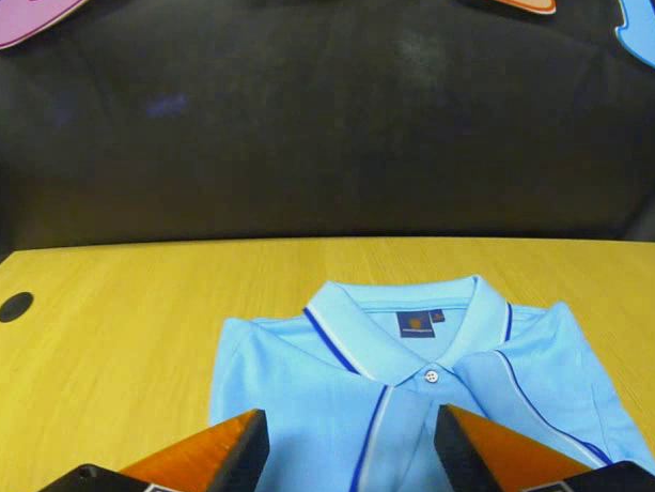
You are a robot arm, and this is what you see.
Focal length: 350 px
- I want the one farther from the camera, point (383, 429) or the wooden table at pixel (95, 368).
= wooden table at pixel (95, 368)
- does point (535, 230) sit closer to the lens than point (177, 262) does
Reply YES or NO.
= NO.
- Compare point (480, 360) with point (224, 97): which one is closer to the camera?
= point (480, 360)
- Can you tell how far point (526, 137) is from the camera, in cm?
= 30.4
